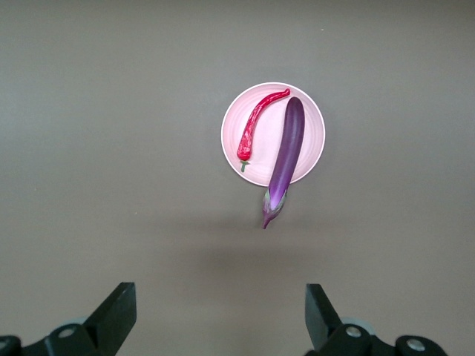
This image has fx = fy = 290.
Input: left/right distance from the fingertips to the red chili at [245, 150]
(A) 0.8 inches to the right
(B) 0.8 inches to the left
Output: A
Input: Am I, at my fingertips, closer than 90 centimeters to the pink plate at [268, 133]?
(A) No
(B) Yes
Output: B
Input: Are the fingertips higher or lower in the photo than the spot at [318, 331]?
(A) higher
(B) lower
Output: A
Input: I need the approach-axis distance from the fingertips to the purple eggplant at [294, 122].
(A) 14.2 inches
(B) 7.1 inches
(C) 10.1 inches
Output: A
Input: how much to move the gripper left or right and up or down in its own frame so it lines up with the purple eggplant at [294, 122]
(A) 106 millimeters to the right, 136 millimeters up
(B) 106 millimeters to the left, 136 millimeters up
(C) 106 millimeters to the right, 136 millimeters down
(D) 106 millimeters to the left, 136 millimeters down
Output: A
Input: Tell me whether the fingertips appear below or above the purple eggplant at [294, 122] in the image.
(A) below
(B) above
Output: A
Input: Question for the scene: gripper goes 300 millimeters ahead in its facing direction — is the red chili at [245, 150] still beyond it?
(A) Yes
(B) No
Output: A
